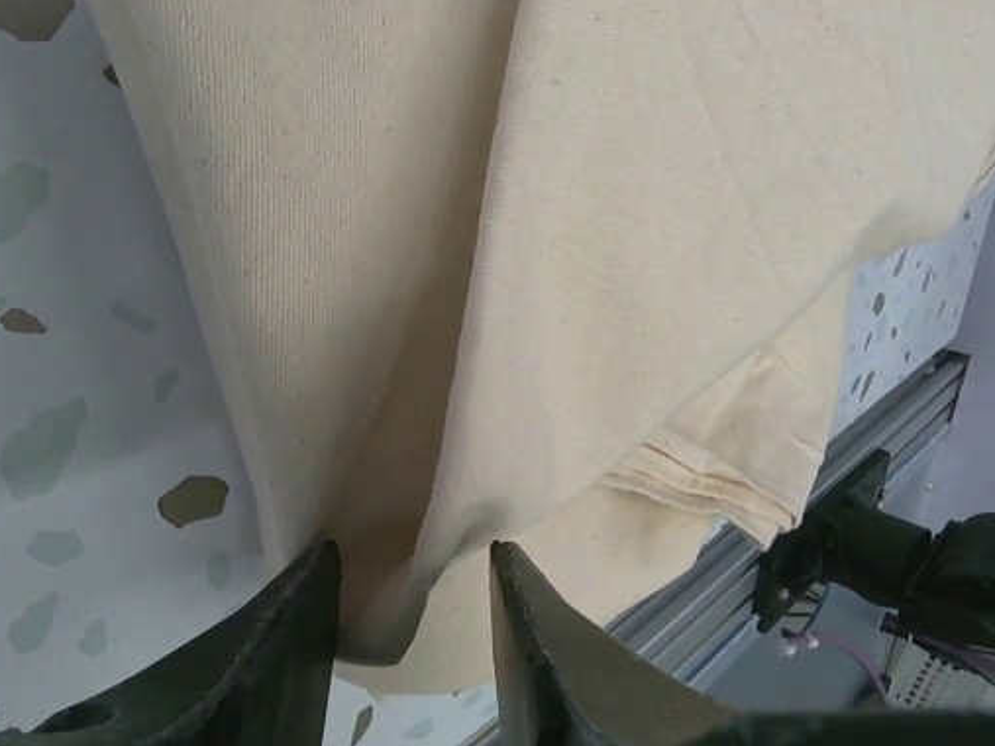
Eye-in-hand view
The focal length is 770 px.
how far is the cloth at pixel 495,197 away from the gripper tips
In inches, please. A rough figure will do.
From the end effector fingertips to the cloth at pixel 495,197 it is 3 in.

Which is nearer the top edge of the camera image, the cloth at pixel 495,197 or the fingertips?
The cloth at pixel 495,197 is closer to the top edge than the fingertips.

